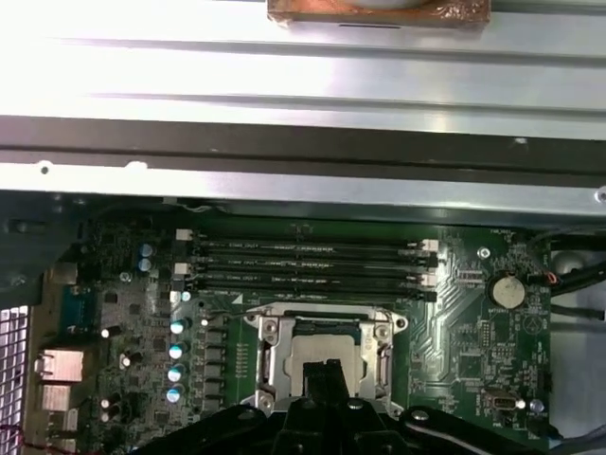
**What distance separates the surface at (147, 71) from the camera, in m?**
It's about 0.270 m away.

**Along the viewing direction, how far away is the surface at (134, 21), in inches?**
10.6 in, roughly.

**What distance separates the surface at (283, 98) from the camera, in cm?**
The surface at (283, 98) sits about 27.0 cm away.

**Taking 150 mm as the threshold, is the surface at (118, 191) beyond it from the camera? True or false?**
False

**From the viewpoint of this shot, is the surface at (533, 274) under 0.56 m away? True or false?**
True

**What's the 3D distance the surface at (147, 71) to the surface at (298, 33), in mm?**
They're about 113 mm apart.

